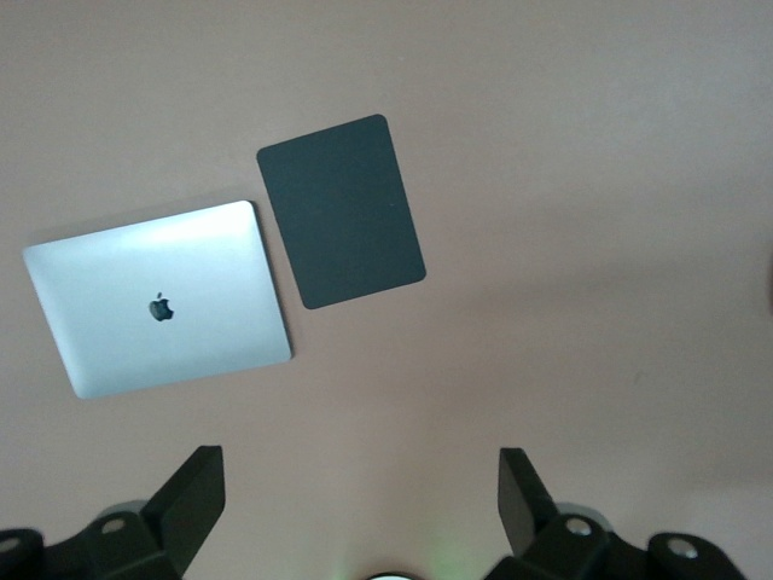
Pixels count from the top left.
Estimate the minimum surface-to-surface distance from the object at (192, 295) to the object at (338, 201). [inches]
0.8

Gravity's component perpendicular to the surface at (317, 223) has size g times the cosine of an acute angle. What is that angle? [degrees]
0

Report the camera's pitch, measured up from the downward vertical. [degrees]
12

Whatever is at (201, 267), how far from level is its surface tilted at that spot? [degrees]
1

